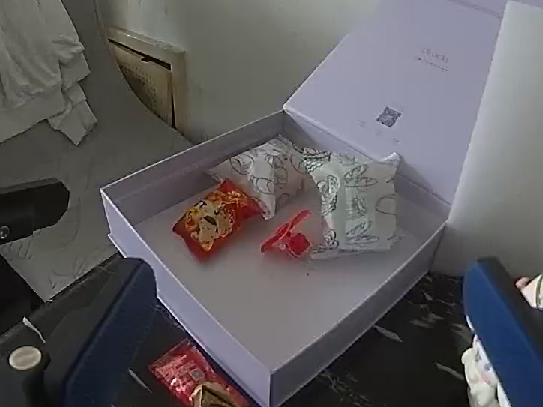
Which direction, right or left as seen by the camera, moves the small red fan located at (284, 235) horizontally farther from the flat red sachet located at (186, 369)?

Right.

Facing the same way as the lens, would the flat red sachet located at (186, 369) be off to your right or left?

Left.

